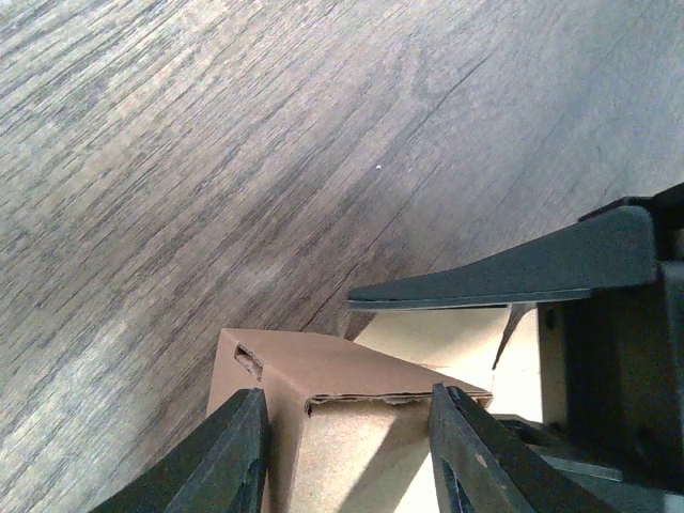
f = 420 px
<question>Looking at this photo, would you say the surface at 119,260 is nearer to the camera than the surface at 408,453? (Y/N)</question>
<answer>N.</answer>
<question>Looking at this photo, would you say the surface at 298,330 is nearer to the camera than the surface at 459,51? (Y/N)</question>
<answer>Y.</answer>
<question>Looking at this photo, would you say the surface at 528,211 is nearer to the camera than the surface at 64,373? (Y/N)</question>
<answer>N.</answer>
